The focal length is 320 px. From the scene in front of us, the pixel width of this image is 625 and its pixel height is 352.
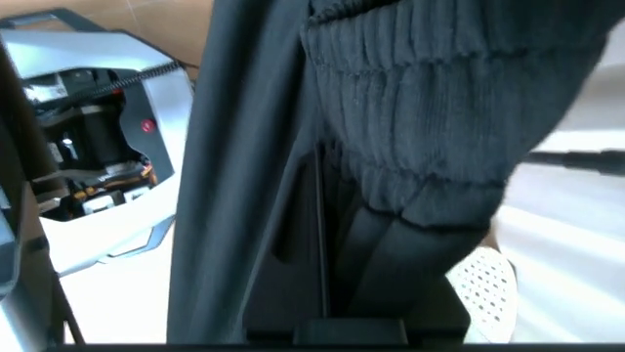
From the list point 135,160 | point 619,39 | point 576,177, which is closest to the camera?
point 619,39

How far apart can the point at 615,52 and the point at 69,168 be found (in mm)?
1127

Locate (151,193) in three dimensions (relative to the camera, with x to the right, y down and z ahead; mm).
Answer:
(-390, 42, 772)

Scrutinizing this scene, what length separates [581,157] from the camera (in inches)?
15.68

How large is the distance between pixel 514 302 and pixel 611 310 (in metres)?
0.313

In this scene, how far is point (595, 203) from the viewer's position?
0.631 meters

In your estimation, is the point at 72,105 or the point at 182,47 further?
the point at 182,47

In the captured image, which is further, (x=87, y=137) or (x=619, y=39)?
(x=87, y=137)

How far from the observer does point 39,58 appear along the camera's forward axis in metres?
0.667

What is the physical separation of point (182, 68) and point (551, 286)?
1138 millimetres

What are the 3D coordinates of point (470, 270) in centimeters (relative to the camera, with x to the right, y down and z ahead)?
(60.8, 35.6, 117.5)

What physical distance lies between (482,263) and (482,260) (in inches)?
0.48

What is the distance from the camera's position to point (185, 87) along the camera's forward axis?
763 mm

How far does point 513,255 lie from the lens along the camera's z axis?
944mm

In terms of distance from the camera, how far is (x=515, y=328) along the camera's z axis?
1023 mm

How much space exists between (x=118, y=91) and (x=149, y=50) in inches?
4.95

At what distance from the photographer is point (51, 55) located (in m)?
0.672

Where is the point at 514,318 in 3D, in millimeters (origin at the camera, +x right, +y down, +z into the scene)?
(671, 465, 1011)

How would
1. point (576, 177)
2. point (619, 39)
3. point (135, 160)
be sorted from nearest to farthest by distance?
point (619, 39) → point (576, 177) → point (135, 160)

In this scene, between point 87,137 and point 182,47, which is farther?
point 182,47

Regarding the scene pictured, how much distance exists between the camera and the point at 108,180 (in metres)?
0.814

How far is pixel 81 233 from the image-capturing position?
74.0cm

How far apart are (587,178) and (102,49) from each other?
1.102 meters
